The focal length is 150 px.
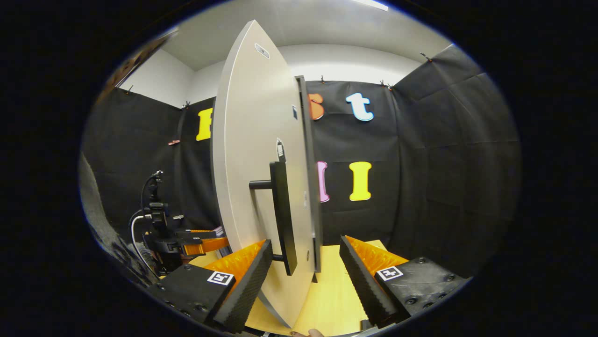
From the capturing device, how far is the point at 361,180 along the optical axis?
37.66 inches

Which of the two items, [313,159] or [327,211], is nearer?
[313,159]

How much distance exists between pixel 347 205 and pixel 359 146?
1.535 ft

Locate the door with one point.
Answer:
(252, 154)

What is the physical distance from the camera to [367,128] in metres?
0.96

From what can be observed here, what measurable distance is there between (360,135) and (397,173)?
0.42 meters

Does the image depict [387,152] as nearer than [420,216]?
No

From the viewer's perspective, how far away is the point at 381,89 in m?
0.96

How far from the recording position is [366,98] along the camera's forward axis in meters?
0.97

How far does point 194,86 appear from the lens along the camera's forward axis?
1.03 metres

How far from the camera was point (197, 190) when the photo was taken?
2.973ft

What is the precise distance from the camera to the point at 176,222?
0.82 metres

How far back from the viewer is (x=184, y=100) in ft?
3.35

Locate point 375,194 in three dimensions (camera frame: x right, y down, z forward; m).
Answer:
(0.528, 0.180, 0.950)

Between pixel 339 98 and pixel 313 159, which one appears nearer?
pixel 313 159

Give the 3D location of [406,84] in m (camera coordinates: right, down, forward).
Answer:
(0.820, -0.764, 0.749)

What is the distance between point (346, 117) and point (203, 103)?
1.18 metres

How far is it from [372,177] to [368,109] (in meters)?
0.57
